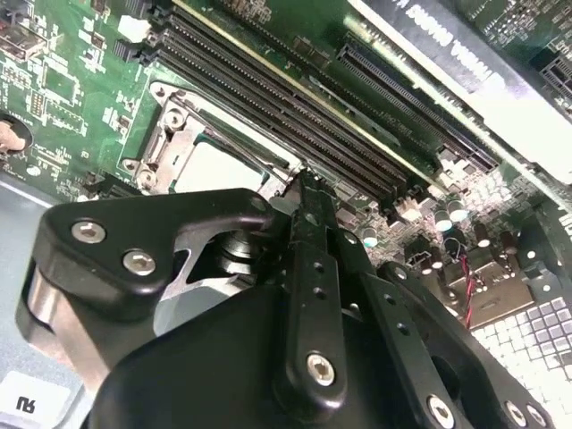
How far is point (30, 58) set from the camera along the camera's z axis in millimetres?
168

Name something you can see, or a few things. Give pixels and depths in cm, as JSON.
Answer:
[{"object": "cover", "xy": [183, 147], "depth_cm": 18.3}, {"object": "cpu", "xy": [215, 164], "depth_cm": 18.6}]

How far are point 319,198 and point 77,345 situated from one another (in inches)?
3.64

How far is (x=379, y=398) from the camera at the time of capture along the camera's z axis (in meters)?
0.069

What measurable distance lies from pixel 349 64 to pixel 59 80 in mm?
143

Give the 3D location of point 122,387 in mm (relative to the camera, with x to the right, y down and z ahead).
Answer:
(-24, 26, 52)

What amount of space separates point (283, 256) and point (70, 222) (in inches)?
2.12

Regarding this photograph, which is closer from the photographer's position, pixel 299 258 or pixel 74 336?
pixel 74 336

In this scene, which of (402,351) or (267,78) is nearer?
(402,351)

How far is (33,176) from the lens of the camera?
0.741 feet

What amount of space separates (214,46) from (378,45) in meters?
0.094

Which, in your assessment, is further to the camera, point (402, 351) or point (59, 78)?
point (59, 78)

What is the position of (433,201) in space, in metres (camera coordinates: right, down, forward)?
(0.071, -0.005, 0.168)

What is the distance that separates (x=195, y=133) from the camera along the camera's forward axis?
0.575ft

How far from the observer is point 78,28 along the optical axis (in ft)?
0.513

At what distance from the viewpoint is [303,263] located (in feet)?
0.291

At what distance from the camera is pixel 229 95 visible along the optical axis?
163mm

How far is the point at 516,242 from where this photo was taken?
0.195m
